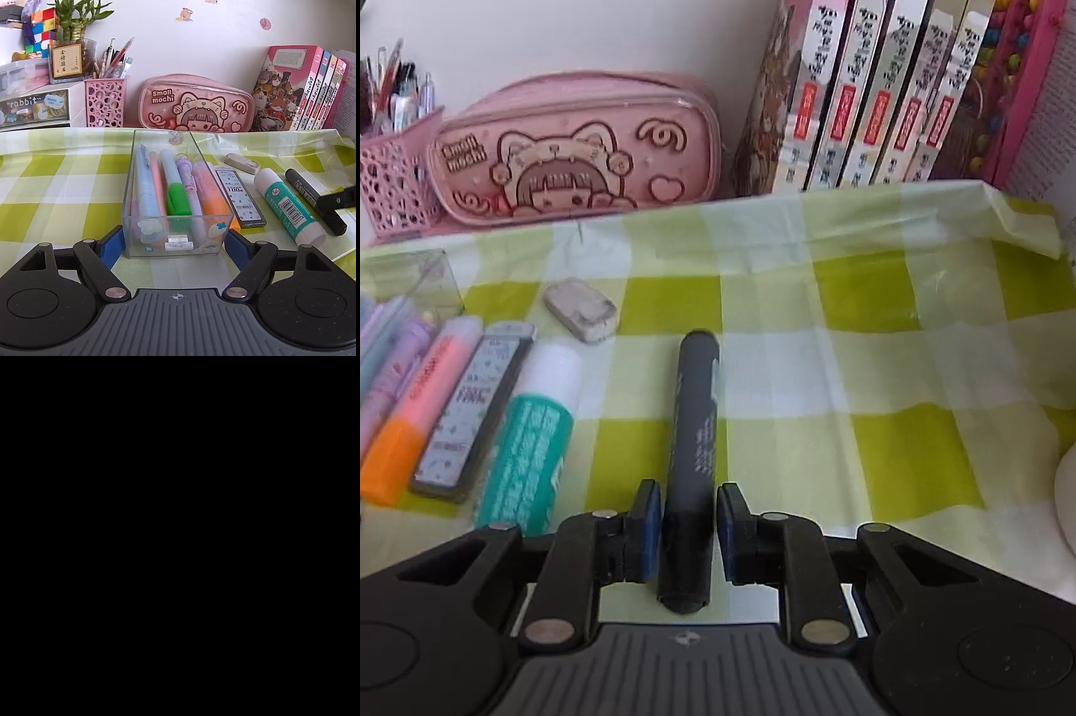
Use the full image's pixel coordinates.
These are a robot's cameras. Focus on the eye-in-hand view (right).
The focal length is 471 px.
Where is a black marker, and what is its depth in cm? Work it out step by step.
Position in the image: (693, 437)
Opposite edges: (668, 470), (714, 473)
Apparent span = √((714 − 668)² + (473 − 470)²) = 46 px
Actual span ≈ 1.5 cm
Distance from the camera = focal length × actual span / apparent span = 471 × 1.5 / 46 = 15.4 cm
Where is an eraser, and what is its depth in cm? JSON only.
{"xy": [583, 309], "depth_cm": 24.7}
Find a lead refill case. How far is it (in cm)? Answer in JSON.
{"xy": [475, 418], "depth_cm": 20.2}
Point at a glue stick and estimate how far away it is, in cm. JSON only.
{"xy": [532, 443], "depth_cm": 16.6}
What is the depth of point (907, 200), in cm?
22.1
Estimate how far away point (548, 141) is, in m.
0.287
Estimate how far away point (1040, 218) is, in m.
0.194
